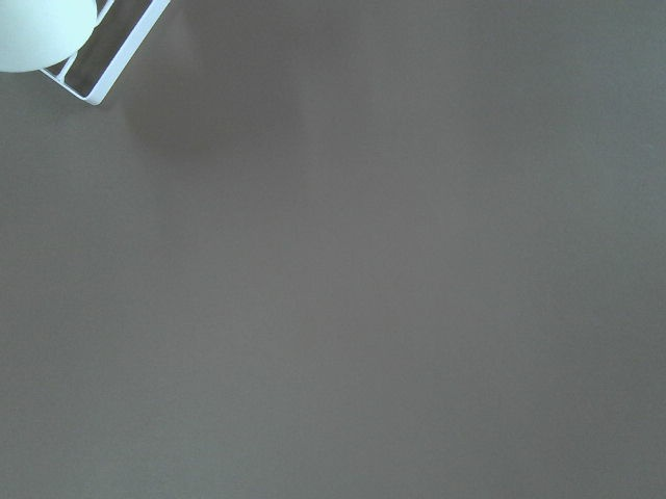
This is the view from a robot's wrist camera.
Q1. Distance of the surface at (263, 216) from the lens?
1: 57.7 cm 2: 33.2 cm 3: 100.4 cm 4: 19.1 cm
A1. 2

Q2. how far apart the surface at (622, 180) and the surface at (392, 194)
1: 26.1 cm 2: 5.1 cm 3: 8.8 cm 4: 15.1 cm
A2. 4

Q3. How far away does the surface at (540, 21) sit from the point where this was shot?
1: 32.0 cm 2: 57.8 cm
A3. 1

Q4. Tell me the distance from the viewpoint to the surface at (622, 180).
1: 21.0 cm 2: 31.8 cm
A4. 2

